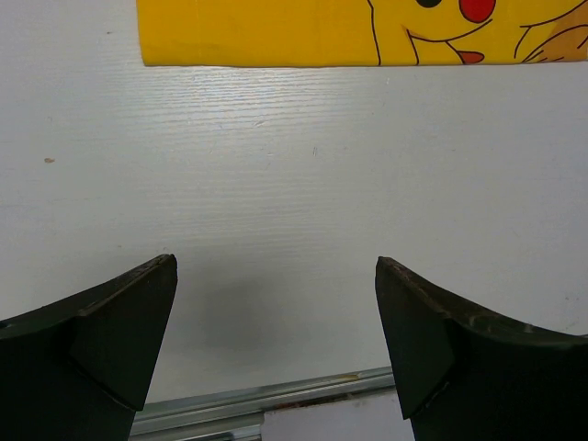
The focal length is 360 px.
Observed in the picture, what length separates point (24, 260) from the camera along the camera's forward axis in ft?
0.887

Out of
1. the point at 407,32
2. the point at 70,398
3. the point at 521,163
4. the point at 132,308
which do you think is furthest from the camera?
the point at 521,163

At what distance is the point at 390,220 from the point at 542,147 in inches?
6.28

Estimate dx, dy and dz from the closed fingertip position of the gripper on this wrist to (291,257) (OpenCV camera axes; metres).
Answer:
(0.009, 0.012, 0.156)

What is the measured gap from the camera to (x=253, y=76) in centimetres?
27.6

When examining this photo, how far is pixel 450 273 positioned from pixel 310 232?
0.140m

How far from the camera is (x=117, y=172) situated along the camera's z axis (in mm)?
271

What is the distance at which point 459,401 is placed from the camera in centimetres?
7.6

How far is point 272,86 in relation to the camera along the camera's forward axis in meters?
0.279

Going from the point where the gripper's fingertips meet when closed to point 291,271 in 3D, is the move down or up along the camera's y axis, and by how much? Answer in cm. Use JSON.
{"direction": "down", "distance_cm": 2.4}

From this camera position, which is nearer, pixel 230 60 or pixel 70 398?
pixel 70 398

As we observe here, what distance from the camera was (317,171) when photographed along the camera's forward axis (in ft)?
0.973

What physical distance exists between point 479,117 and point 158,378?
0.356 metres

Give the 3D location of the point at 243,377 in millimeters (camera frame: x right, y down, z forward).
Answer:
(-38, 135, 316)

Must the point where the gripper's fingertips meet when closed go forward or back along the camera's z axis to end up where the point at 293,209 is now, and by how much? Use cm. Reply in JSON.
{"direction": "forward", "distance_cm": 14.9}

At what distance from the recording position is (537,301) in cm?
35.5

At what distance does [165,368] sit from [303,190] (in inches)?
7.47

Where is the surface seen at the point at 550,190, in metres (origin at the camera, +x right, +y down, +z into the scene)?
(0.249, -0.031, 0.336)

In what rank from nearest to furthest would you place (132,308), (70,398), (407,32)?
(70,398) < (132,308) < (407,32)

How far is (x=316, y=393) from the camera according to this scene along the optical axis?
33.2 centimetres

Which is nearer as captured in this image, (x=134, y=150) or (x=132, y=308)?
(x=132, y=308)

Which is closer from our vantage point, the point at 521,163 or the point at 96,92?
the point at 96,92

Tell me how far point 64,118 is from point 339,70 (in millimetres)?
210

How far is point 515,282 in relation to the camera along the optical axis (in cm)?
34.7

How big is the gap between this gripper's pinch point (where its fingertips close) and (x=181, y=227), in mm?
158

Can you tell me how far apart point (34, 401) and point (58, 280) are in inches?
9.68

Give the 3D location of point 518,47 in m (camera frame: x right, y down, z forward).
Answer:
(0.199, -0.151, 0.306)
